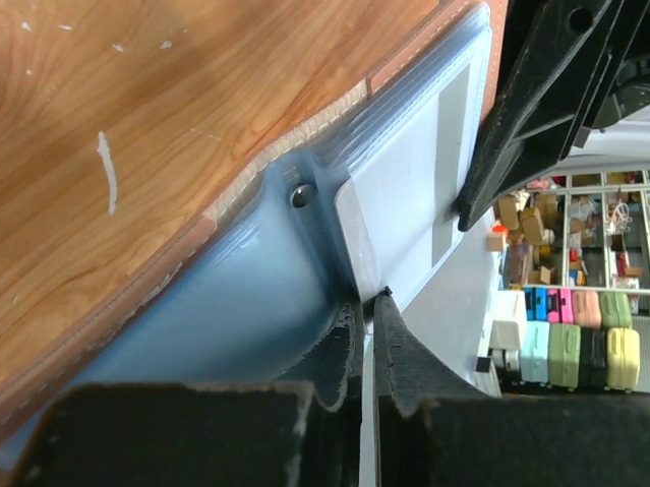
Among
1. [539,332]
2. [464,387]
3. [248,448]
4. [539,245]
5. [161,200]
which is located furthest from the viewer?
[539,245]

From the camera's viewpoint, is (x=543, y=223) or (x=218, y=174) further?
(x=543, y=223)

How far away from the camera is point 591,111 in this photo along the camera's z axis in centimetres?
18.5

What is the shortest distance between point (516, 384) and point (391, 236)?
4.447m

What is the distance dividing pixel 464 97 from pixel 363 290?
0.059m

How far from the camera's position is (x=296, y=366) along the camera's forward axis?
0.086 metres

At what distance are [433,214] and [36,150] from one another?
0.145 metres

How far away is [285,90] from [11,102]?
0.539 ft

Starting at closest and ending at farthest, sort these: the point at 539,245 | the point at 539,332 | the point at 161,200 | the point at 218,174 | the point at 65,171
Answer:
the point at 65,171 → the point at 161,200 → the point at 218,174 → the point at 539,332 → the point at 539,245

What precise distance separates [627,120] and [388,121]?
0.364 m

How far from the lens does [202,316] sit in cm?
9.2

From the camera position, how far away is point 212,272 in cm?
9.1

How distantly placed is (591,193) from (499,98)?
539.9 centimetres

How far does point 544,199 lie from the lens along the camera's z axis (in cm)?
485.4

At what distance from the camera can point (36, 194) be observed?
171mm

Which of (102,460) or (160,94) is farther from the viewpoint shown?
(160,94)

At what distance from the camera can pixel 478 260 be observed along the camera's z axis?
30.42 inches

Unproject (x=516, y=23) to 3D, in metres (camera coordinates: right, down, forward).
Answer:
(0.072, -0.083, 0.159)

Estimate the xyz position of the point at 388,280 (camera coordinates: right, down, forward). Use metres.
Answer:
(0.020, 0.011, 0.134)

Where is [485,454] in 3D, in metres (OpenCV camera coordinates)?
(0.011, 0.015, 0.030)

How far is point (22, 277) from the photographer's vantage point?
0.167 m

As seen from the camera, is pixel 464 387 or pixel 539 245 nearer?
pixel 464 387

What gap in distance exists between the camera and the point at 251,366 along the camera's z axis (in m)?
0.105
